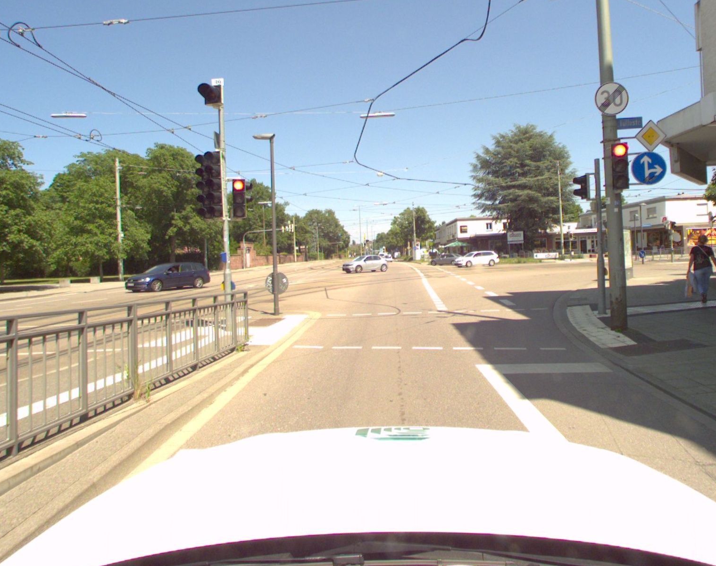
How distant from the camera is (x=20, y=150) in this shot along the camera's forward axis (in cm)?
3050

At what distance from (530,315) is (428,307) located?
3.10m

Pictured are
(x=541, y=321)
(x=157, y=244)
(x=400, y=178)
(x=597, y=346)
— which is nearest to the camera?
(x=597, y=346)

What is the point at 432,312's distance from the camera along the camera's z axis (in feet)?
38.6

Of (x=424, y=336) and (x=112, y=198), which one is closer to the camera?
(x=424, y=336)

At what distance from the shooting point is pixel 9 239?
26602mm

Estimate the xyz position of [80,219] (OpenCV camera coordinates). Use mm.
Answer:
(-23441, -5430, 40299)

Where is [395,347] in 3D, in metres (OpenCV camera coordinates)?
(0.63, 1.03, 7.52)

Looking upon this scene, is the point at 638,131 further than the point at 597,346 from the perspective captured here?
Yes

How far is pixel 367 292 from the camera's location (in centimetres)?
1818

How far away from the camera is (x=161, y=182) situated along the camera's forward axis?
46.9 metres

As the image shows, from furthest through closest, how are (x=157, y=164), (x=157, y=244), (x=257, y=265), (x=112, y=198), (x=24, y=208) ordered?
(x=257, y=265) → (x=157, y=244) → (x=157, y=164) → (x=112, y=198) → (x=24, y=208)

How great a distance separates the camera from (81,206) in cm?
4122

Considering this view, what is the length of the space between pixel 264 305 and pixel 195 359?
8824mm

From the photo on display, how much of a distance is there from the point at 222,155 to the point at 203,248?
173 ft

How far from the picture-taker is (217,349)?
6.83m

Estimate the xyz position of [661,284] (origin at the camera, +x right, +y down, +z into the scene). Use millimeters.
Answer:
(10328, 79, 14896)

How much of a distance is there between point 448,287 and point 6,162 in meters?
27.7

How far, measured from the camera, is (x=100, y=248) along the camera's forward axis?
37704 millimetres

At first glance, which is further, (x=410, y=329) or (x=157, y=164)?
(x=157, y=164)

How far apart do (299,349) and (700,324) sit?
22.7 feet

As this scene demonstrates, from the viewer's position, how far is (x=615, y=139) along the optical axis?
7.81m

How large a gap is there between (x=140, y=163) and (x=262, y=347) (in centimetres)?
5252
